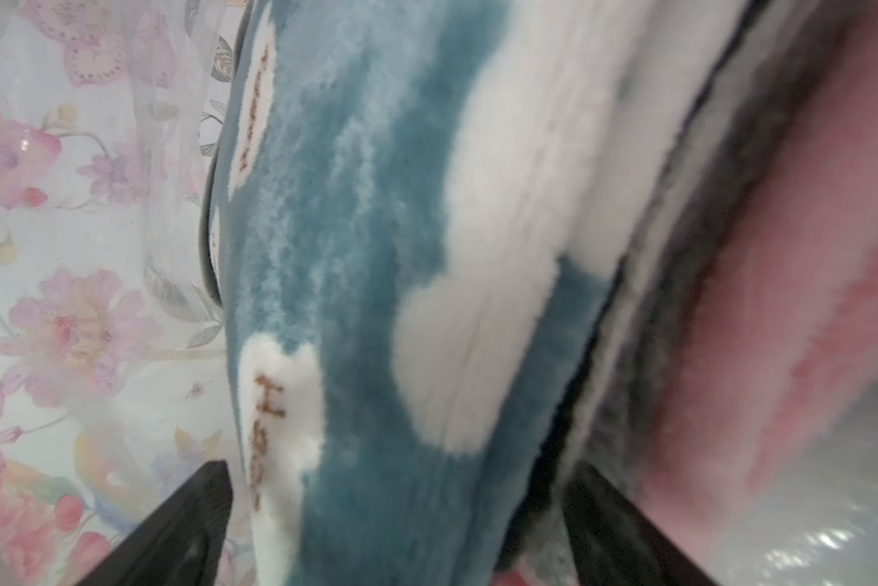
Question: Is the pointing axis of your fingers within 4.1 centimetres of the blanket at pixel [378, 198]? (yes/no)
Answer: No.

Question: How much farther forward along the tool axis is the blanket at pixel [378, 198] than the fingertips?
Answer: 5 millimetres.

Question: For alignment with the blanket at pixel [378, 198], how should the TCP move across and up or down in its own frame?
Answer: Left: 3 millimetres / up: 66 millimetres.

